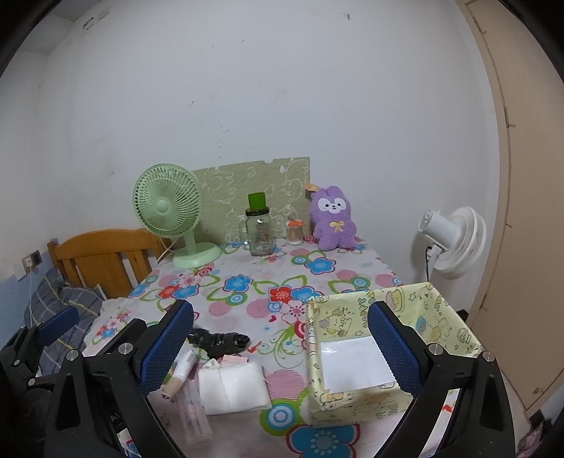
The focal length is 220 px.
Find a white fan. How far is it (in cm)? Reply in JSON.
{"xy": [457, 237], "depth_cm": 58.9}
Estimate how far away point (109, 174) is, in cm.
67.3
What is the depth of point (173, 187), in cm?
50.2
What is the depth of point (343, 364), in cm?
26.3
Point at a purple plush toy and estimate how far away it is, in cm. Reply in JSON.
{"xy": [330, 210], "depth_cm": 65.4}
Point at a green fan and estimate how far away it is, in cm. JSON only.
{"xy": [167, 193], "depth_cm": 50.2}
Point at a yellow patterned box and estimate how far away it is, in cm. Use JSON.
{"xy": [337, 317], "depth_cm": 28.9}
